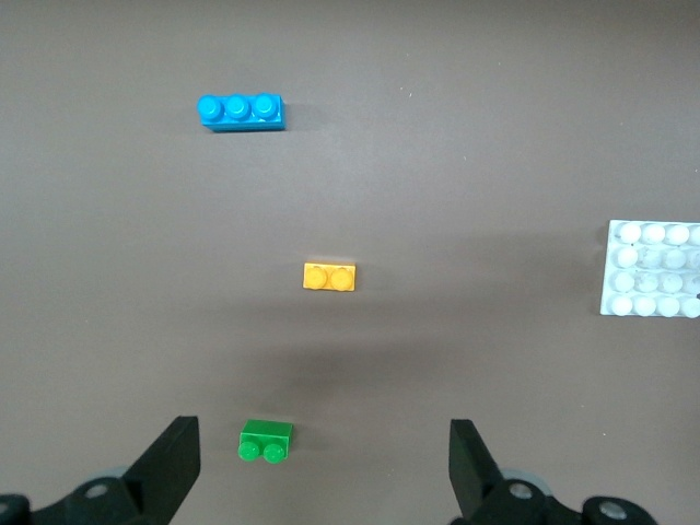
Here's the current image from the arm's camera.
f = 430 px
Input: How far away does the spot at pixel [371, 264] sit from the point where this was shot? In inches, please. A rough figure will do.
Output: 22
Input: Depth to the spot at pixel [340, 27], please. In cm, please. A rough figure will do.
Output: 52
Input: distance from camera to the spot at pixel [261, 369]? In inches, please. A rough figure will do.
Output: 23
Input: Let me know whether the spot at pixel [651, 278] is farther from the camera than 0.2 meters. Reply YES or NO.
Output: YES
